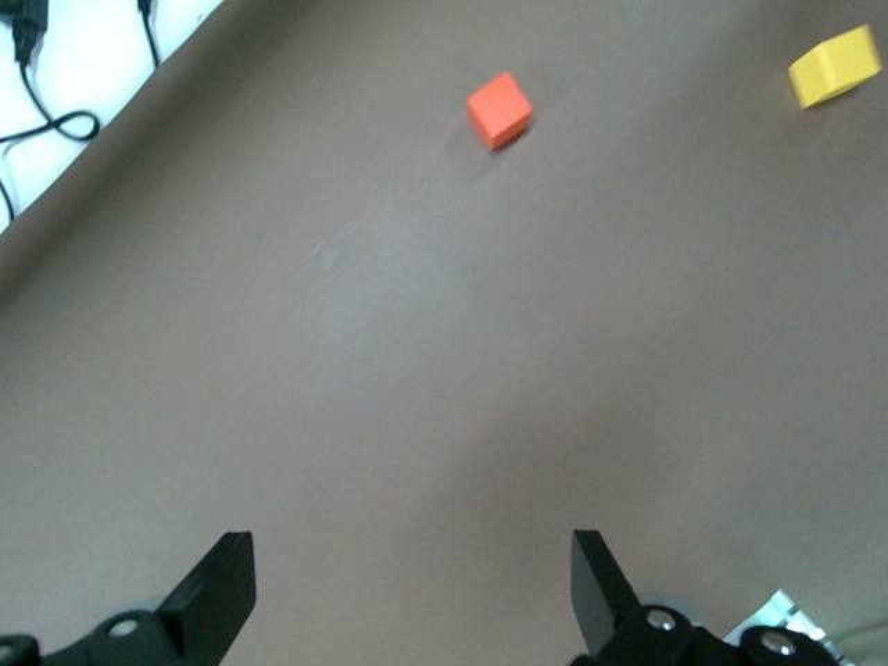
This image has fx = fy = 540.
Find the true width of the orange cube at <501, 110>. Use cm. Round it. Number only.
6

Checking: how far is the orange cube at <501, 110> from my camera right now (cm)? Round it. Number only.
55

